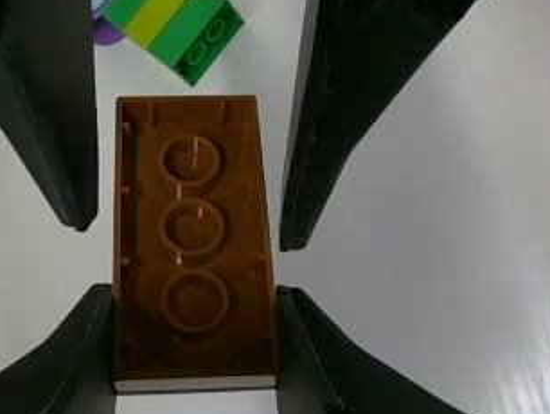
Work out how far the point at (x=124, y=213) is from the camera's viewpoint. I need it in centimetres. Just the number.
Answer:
14.6
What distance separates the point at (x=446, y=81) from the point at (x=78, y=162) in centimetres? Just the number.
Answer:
25.4
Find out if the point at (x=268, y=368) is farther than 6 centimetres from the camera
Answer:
Yes.
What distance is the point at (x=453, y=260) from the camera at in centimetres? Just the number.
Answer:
34.0
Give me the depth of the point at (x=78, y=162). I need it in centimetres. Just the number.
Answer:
14.1
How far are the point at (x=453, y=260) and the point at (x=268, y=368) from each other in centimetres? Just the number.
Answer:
22.4
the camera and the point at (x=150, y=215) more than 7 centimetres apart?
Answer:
Yes.
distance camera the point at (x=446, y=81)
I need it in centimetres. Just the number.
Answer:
35.6
